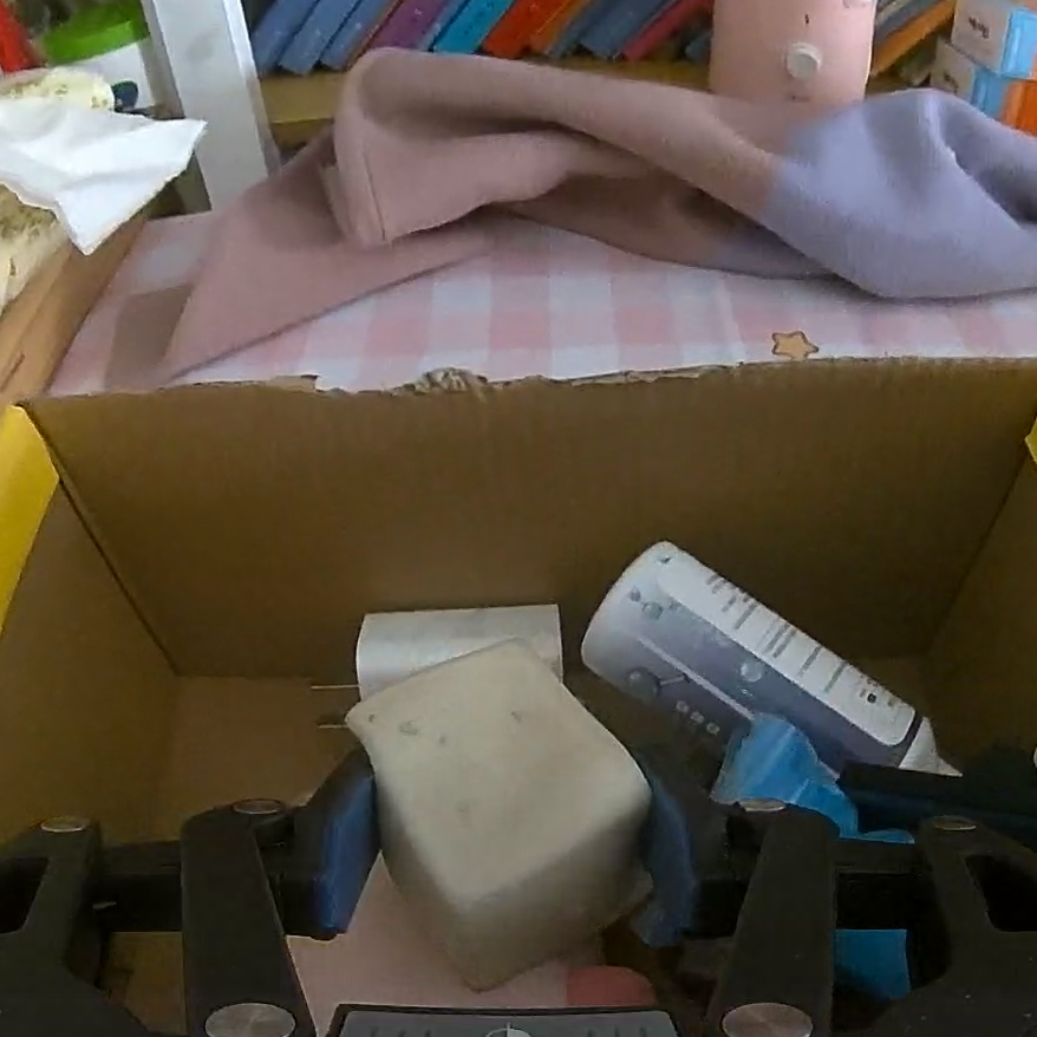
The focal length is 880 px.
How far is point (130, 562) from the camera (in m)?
0.211
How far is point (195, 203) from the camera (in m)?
0.449
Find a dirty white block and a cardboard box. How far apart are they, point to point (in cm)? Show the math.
Dirty white block: pixel (512, 808), depth ≈ 13.1 cm
Cardboard box: pixel (131, 637), depth ≈ 22.4 cm
Offset across the image ≈ 10.5 cm
Depth offset = 22.4 - 13.1 = 9.3 cm
Distance = √(offset across the image² + depth offset²) = √(10.5² + 9.3²) = 14.0 cm
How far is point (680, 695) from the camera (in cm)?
17.6
